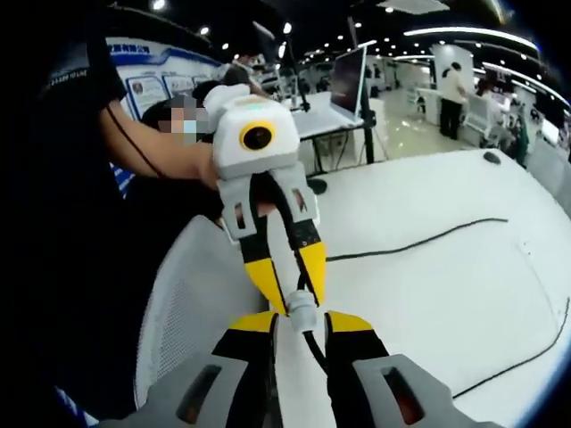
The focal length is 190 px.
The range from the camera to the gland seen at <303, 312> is 5 inches.
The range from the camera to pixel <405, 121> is 119 inches.
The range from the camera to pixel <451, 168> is 18 inches.
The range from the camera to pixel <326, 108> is 28 inches.
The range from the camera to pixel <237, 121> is 5 inches.
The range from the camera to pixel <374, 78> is 150 inches.
